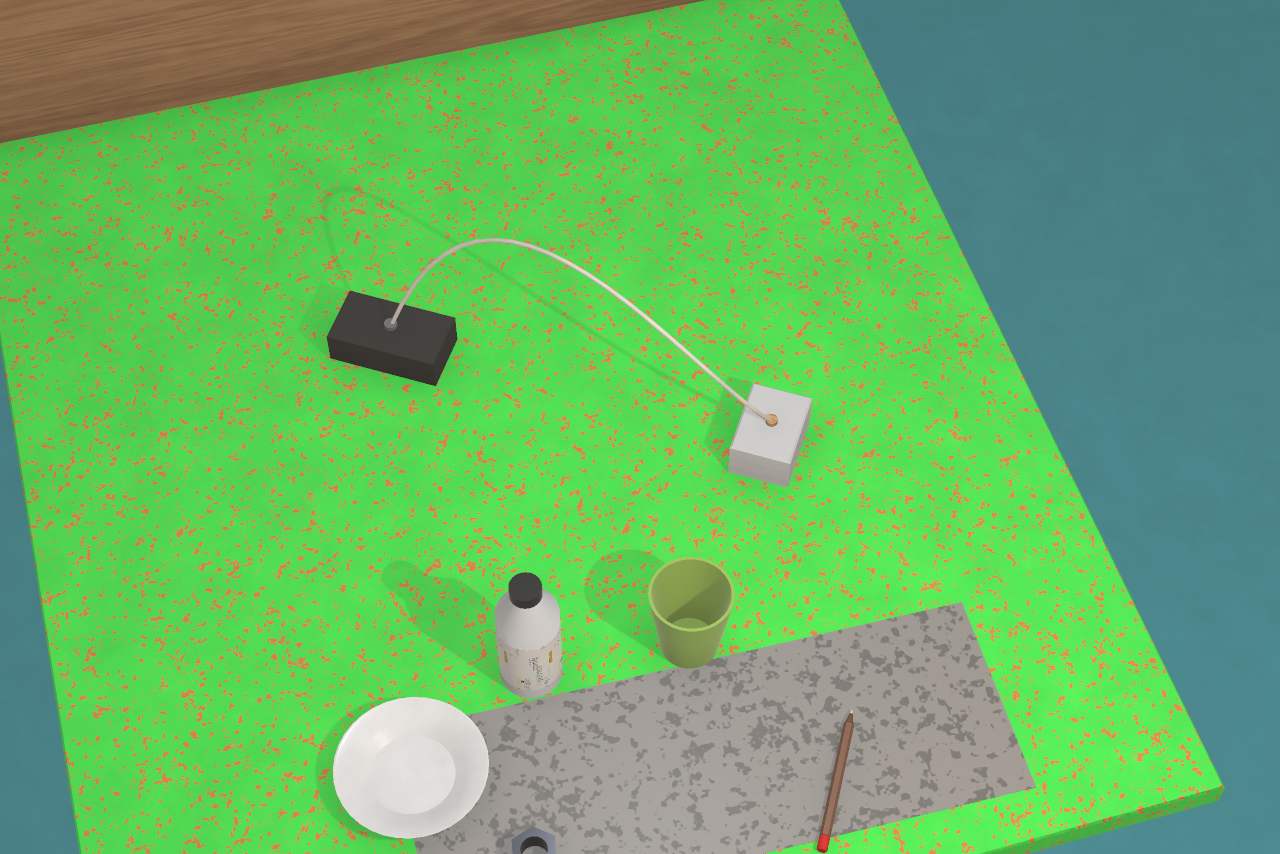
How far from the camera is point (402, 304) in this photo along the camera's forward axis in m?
2.210

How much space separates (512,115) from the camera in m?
2.462

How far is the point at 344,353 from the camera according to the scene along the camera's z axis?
2245 mm

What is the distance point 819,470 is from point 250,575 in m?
0.571

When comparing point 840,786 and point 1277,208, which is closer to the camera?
point 840,786

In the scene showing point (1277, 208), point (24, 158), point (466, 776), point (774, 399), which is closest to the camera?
point (466, 776)

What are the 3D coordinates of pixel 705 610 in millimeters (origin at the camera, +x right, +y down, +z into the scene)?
(62, 174, 2065)

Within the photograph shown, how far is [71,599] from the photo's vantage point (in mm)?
2095

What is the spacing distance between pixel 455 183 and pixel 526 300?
0.184 m

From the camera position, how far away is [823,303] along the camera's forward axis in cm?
230.9

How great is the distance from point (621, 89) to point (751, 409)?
0.531m

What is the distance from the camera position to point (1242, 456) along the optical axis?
3068 millimetres

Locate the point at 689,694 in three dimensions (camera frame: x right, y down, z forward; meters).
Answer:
(0.046, 0.250, 2.039)

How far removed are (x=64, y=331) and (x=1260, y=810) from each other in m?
1.579

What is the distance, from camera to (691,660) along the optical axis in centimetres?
203.6

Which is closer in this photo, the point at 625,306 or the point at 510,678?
the point at 510,678

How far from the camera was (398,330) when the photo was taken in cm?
223.3

